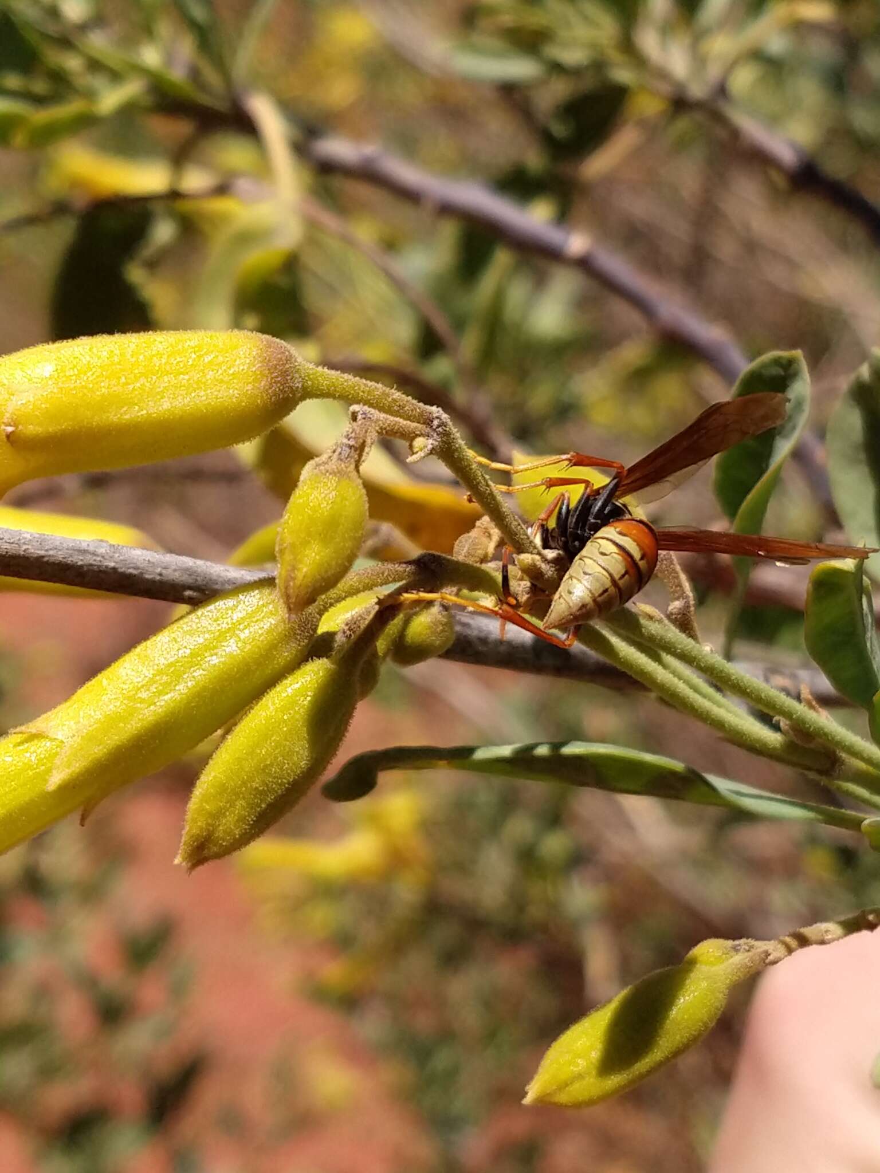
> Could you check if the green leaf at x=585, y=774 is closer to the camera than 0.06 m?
no
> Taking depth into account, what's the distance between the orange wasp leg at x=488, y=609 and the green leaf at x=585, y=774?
0.024 m
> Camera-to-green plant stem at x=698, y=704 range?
0.128 m
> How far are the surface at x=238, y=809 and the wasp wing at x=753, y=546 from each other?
0.050 m
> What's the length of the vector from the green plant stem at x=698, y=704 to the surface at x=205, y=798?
0.044 m
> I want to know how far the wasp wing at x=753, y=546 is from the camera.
0.125 m
